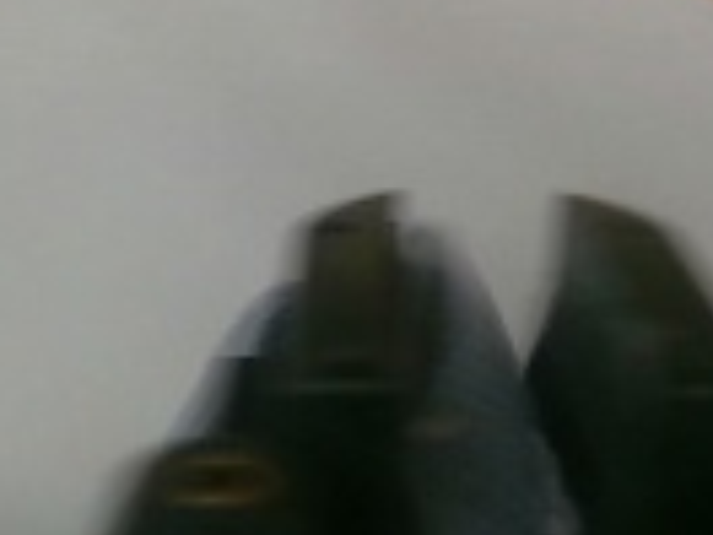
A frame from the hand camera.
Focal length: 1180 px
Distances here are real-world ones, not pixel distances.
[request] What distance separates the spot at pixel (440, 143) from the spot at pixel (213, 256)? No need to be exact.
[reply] About 4 centimeters
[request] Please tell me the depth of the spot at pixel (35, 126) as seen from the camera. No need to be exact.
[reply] About 20 centimeters
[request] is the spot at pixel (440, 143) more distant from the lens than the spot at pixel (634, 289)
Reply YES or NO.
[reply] YES
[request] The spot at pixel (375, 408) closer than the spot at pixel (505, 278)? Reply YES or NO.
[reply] YES
